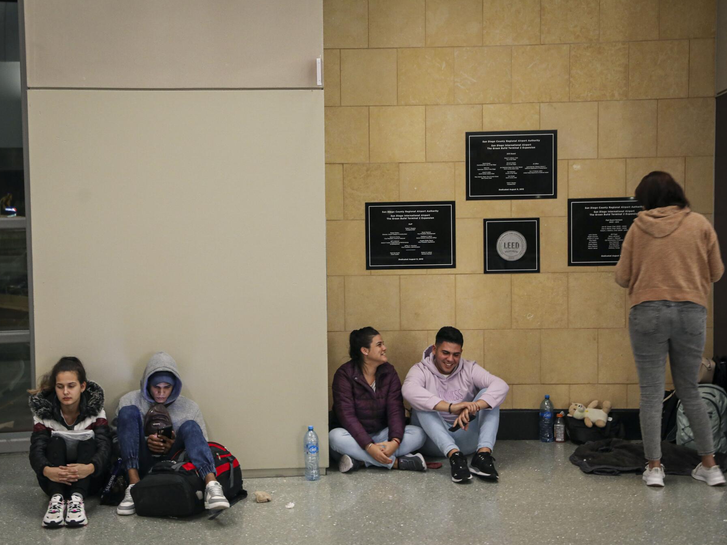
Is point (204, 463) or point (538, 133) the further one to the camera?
point (538, 133)

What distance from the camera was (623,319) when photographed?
17.1 feet

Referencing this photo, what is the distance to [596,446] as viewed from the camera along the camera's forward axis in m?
4.75

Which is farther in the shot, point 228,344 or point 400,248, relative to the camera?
point 400,248

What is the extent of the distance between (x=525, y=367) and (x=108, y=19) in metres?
3.64

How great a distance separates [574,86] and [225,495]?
3652 millimetres

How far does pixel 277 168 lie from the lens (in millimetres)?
4317

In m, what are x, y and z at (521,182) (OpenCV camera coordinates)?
(1.15, -0.65, 5.17)

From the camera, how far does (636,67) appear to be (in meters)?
5.13

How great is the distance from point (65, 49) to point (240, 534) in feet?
9.63

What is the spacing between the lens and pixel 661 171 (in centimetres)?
428

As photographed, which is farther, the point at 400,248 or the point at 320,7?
the point at 400,248

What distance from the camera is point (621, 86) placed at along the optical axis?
16.9 ft

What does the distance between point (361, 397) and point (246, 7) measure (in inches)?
99.9

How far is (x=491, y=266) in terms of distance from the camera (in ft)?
17.1

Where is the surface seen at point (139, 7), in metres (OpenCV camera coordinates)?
(-1.33, -1.57, 4.20)

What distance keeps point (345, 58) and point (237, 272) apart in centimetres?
184

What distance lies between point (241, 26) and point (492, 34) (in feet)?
6.18

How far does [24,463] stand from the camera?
15.6 feet

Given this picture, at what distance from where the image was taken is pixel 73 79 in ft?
13.8

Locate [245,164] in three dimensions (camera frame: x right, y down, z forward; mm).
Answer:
(-713, -655, 4303)
